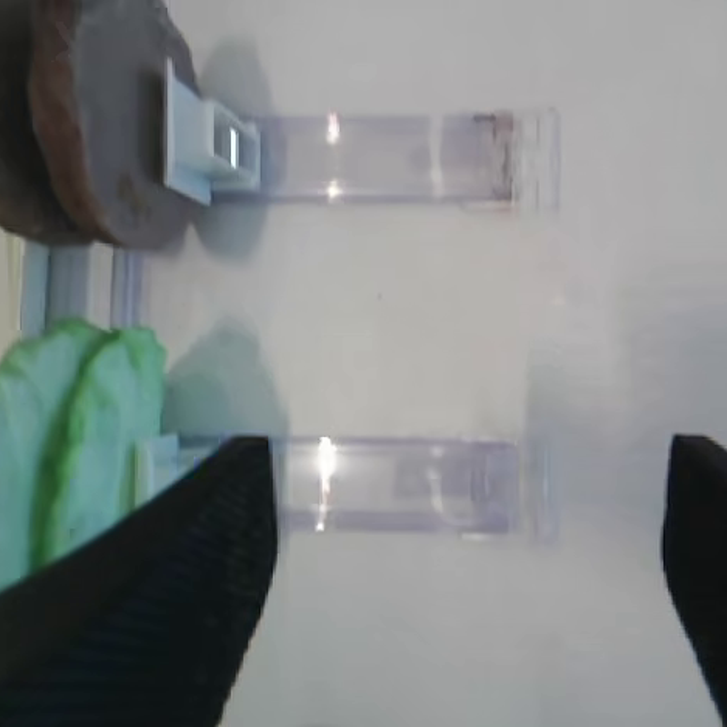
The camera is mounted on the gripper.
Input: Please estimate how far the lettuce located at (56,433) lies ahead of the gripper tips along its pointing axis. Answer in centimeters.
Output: 8.1 cm.
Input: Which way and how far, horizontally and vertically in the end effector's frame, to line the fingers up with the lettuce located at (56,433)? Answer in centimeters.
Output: Left: 11.3 cm, down: 3.5 cm.
